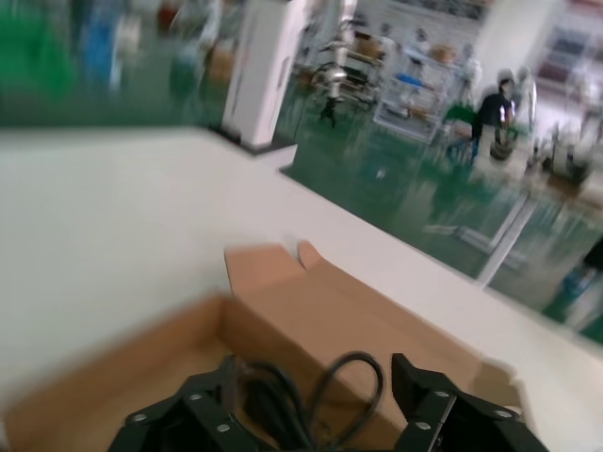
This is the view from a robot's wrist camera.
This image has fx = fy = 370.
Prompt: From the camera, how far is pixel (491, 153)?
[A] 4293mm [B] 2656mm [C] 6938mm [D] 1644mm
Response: D

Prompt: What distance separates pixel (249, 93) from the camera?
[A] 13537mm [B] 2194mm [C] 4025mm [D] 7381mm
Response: B

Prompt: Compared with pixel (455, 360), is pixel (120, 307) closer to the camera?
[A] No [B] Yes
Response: B

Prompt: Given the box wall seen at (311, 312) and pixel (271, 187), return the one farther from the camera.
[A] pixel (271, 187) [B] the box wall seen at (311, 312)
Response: A

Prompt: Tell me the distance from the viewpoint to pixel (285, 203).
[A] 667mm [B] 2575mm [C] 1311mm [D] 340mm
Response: A

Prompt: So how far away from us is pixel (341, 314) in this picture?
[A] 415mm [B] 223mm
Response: A

